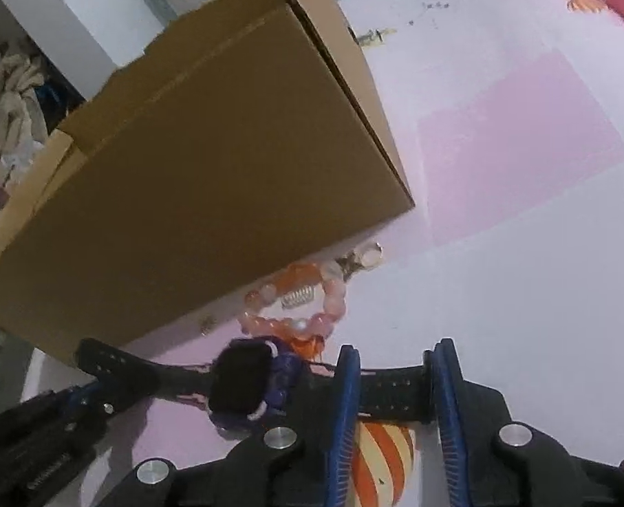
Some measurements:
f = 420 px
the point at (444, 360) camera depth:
10.4 cm.
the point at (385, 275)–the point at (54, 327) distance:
22.9 cm.
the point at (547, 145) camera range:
16.1 cm.
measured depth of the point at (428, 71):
25.4 cm.
